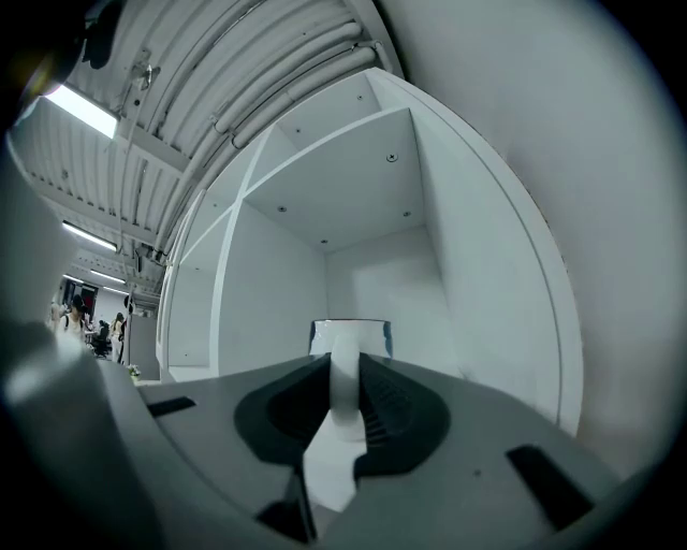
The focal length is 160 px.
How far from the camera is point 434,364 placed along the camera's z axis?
0.249 metres

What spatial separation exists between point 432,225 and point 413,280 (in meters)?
0.112

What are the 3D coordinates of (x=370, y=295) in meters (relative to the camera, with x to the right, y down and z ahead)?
(0.054, 0.045, 0.339)

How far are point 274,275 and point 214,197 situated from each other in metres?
0.594

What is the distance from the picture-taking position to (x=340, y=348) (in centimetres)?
10.5

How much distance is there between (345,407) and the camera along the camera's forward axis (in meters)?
0.089

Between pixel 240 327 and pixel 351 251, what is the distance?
0.921 ft

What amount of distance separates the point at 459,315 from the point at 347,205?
0.242 meters

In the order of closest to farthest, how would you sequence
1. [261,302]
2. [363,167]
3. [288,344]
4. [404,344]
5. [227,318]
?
1. [227,318]
2. [363,167]
3. [261,302]
4. [288,344]
5. [404,344]

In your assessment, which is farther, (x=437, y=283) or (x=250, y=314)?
(x=437, y=283)

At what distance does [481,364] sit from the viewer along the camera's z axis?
124 mm

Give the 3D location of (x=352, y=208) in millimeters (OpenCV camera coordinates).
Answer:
(13, -115, 271)

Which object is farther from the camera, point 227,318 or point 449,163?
point 227,318

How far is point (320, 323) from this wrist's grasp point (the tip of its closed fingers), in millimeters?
29

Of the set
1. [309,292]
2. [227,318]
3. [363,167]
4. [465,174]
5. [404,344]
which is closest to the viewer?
[465,174]

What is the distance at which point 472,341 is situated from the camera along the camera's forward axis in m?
0.149

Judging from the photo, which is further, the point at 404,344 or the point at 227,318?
the point at 404,344

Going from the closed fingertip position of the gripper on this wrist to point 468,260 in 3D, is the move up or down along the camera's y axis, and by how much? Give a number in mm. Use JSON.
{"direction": "up", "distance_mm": 67}

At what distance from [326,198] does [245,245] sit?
14.3 centimetres

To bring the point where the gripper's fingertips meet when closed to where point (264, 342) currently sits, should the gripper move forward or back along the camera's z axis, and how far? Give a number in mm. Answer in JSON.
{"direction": "forward", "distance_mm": 100}

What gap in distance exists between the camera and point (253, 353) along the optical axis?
18.6cm

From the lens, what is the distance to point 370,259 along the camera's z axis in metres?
0.359

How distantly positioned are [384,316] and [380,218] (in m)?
0.193

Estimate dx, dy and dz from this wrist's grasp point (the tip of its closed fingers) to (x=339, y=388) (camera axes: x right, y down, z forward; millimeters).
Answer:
(3, 22, -13)

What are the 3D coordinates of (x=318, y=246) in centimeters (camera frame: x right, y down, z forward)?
(-6.4, -6.8, 38.1)

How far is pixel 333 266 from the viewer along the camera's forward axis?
1.308ft

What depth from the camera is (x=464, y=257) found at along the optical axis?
142 millimetres
